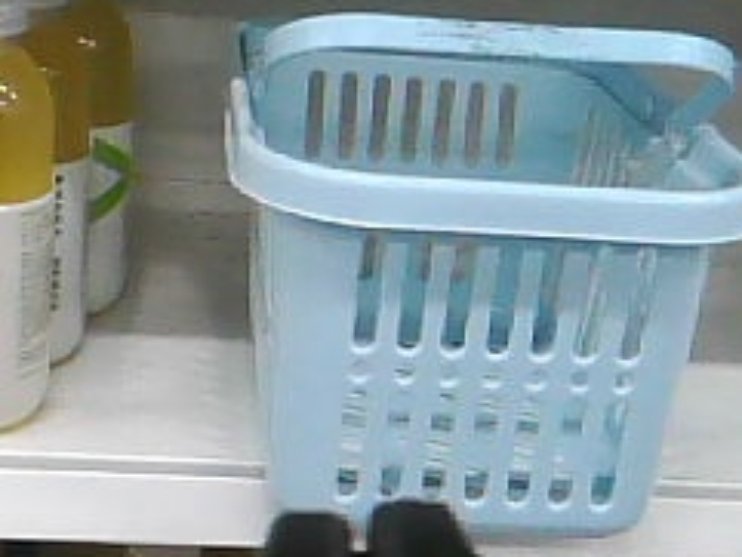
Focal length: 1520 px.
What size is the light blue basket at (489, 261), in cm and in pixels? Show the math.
Real span ≈ 18.8 cm
Endpoints: (473, 523), (504, 26)
Span in pixels = √((504 − 473)² + (523 − 26)²) = 498 px
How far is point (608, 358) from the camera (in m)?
0.553
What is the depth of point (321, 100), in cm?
75.8
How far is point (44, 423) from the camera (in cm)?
64.0
